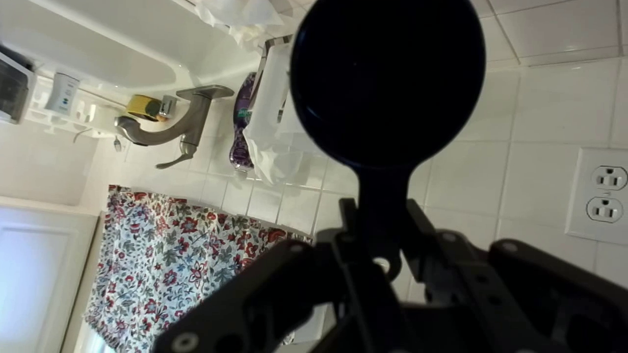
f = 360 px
what is distance of the sink faucet at (191, 120) to the camera
[A] 165.6cm [B] 54.2cm [C] 31.0cm [D] 94.7cm
D
If I'm looking through this camera, how far away is the surface at (468, 163)?
[A] 205.8cm [B] 107.1cm [C] 55.8cm
C
For this image, determine the depth of the floral curtain at (176, 265).
[A] 169.6cm [B] 90.1cm
B
Along the viewing direction, how far away is the surface at (141, 243)?
[A] 284.0cm [B] 173.1cm [C] 105.5cm [D] 466.0cm
C
The surface at (412, 267) and the floral curtain at (176, 265): distance?
[A] 361.7cm [B] 42.6cm [C] 86.9cm [D] 177.3cm
C
What distance is the surface at (561, 124) from the camera at?
[A] 25.0cm [B] 183.5cm [C] 48.6cm [D] 94.4cm
C
How far does the camera sit from the surface at (115, 323)?
[A] 110.8cm [B] 225.6cm
A
Between the surface at (520, 339) and the surface at (560, 245), which is further from where the shot was taken?
[A] the surface at (520, 339) [B] the surface at (560, 245)
B
